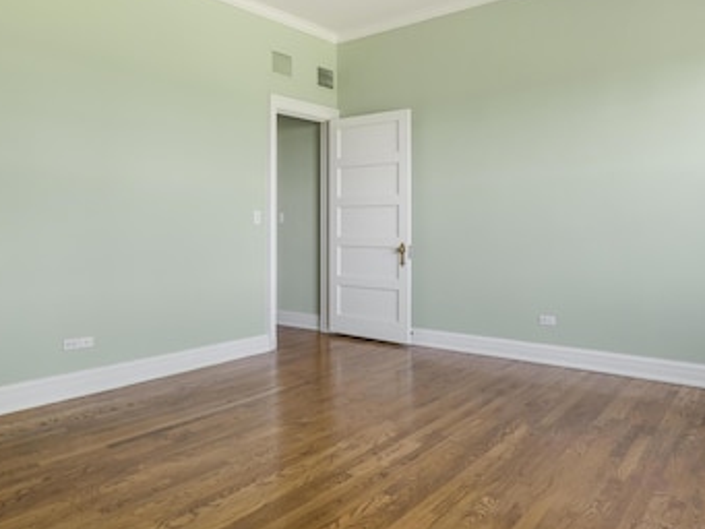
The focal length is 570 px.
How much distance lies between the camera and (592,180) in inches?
190

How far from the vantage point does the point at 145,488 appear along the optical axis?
2432 mm

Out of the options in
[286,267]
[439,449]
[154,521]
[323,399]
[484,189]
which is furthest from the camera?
[286,267]

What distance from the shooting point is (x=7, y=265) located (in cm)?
323

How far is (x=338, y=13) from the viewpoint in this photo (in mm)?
5338

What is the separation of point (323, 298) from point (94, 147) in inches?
124

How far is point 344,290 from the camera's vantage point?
19.7 feet

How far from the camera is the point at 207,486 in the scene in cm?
249

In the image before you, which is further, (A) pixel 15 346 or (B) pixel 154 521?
(A) pixel 15 346

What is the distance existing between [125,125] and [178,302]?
1442mm

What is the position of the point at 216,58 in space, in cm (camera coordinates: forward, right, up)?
(463, -117, 175)

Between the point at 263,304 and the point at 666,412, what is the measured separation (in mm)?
3108

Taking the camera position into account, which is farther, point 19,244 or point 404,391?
point 404,391

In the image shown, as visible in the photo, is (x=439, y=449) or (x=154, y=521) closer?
(x=154, y=521)

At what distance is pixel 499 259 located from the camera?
5248 millimetres

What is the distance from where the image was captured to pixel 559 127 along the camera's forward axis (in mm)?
4925

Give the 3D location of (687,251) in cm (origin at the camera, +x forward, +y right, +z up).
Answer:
(450, 236, 11)

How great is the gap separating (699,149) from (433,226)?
2.07m

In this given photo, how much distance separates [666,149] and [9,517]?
15.5 feet

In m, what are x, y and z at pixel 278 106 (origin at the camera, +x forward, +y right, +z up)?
(5.33, -0.74, 1.52)

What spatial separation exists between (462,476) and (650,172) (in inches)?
118

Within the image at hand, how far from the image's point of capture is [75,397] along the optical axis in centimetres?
360

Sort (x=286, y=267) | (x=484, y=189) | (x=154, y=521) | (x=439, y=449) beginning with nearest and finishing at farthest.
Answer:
(x=154, y=521), (x=439, y=449), (x=484, y=189), (x=286, y=267)
